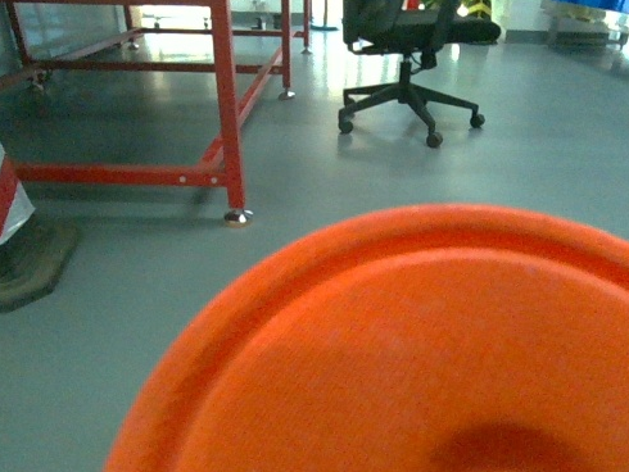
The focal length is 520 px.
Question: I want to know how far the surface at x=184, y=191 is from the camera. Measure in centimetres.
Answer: About 161.4 centimetres.

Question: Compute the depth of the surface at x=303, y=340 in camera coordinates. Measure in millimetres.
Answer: I'd estimate 95 millimetres.

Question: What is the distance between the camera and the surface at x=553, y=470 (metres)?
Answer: 0.084 metres or so.

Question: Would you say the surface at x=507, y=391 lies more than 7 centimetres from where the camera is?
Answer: yes

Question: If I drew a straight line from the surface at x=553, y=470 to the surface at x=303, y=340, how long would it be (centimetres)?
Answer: Around 4.9 centimetres.

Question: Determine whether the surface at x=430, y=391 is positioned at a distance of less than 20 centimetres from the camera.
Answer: yes

